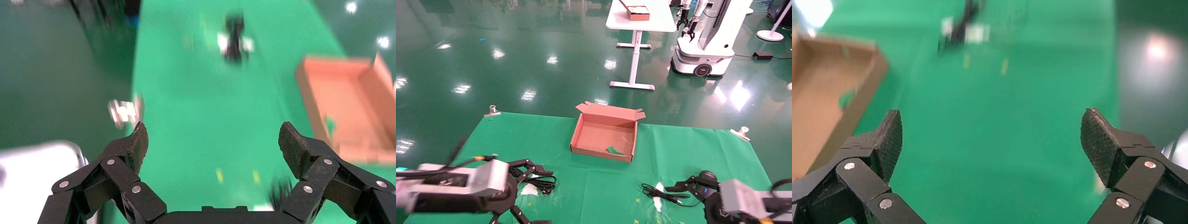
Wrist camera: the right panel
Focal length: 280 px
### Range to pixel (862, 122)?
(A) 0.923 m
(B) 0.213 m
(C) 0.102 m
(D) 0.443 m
(D) 0.443 m

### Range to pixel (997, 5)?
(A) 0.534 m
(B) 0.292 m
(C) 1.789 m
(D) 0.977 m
(A) 0.534 m

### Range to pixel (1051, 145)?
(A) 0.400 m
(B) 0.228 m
(A) 0.400 m

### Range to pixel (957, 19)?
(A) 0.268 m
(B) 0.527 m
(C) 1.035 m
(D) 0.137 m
(B) 0.527 m

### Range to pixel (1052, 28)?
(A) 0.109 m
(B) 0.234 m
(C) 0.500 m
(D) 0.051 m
(C) 0.500 m

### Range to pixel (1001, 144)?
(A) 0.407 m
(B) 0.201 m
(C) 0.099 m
(A) 0.407 m

